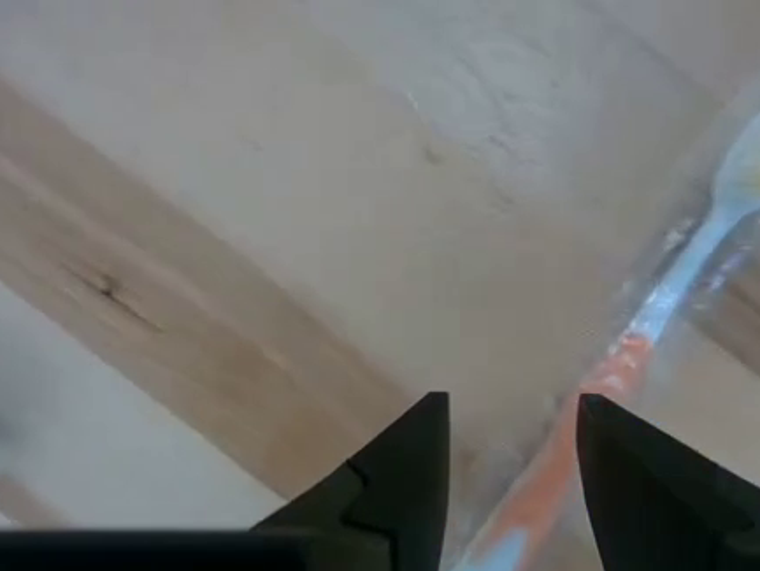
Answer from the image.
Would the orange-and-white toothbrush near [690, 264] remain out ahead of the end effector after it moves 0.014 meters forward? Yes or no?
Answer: Yes.
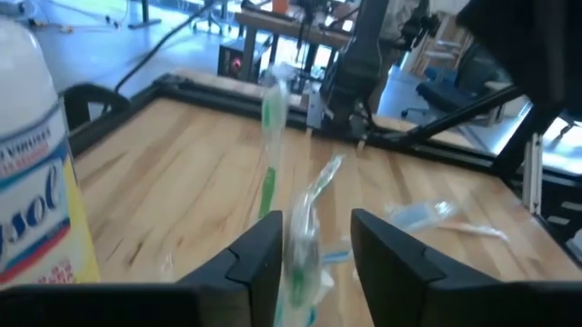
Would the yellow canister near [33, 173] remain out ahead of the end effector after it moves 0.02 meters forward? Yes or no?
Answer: Yes.
